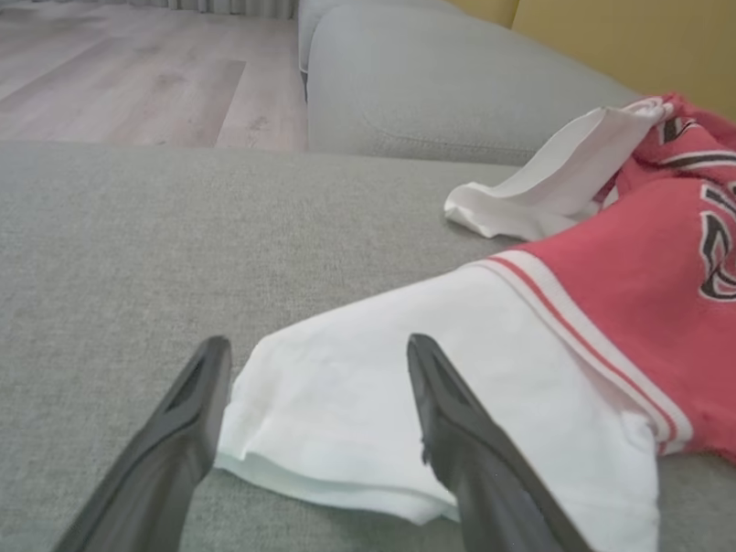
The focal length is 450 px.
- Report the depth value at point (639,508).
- 11.7 cm
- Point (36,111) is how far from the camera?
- 129.1 cm
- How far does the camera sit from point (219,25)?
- 276.2 cm
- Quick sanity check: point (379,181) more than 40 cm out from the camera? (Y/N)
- N
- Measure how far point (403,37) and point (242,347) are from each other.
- 88.5 cm
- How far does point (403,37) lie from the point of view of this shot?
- 89.5 cm
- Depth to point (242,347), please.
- 16.0 cm
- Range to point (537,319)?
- 15.9 cm
